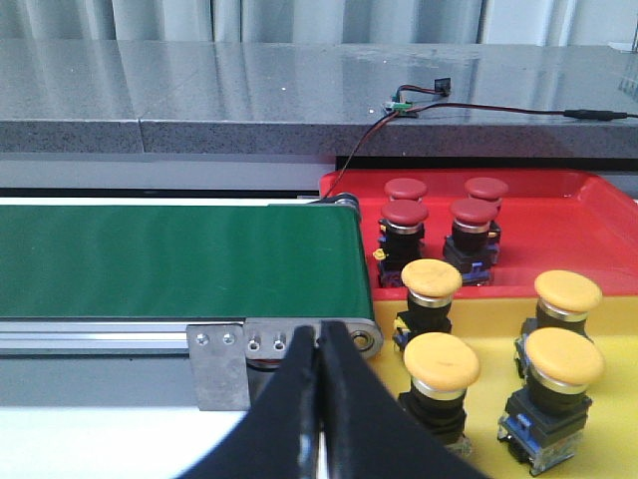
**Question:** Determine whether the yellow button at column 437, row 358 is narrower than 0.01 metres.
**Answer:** No.

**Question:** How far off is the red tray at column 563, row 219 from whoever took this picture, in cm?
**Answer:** Roughly 54.4 centimetres.

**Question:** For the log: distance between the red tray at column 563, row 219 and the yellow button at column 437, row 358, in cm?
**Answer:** Roughly 36.5 centimetres.

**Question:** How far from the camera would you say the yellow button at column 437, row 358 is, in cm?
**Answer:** Roughly 25.5 centimetres.

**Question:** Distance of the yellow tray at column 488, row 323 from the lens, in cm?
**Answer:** Roughly 37.4 centimetres.

